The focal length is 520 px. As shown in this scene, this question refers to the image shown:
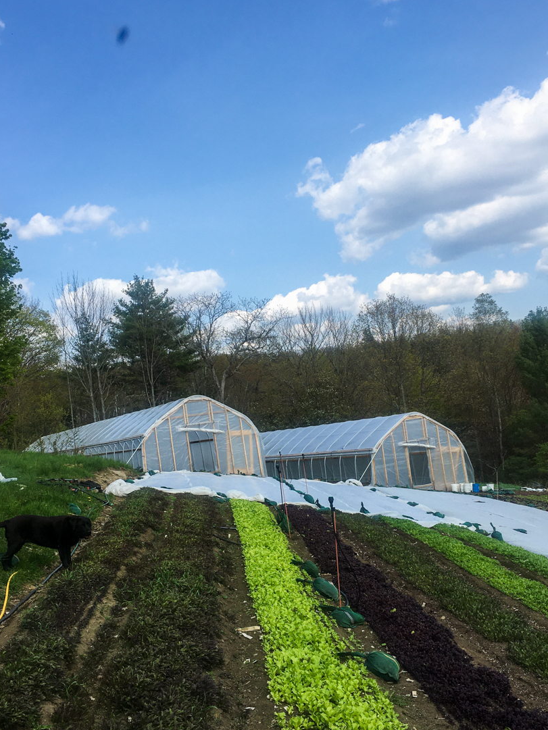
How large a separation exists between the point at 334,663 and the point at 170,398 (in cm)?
3729

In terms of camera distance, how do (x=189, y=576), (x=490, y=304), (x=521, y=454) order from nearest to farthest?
(x=189, y=576) < (x=521, y=454) < (x=490, y=304)

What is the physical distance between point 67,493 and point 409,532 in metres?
6.38

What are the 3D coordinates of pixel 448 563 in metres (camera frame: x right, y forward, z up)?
(2.76, 8.12, -3.15)

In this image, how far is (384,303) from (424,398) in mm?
8396

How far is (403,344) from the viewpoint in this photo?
4078cm

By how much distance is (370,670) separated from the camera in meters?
4.50

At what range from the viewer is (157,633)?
4.60 metres

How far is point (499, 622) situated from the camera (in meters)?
5.55

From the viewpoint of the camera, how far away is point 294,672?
427 centimetres

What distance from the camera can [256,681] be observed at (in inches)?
170

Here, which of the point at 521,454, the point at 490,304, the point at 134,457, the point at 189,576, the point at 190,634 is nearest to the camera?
the point at 190,634

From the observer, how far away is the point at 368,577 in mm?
6879

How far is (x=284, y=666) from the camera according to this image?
14.4ft

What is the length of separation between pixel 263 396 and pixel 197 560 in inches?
1476

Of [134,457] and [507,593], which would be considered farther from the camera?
[134,457]

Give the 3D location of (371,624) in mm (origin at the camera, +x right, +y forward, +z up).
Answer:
(1038, 5475, -2768)

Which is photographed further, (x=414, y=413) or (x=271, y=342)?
(x=271, y=342)

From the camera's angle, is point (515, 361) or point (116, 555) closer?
point (116, 555)

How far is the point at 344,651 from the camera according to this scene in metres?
4.72

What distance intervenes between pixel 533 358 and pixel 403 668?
3648 centimetres

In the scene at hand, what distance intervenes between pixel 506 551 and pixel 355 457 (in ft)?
39.8

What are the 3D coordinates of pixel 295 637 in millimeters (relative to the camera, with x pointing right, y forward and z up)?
(208, 4926, -2616)
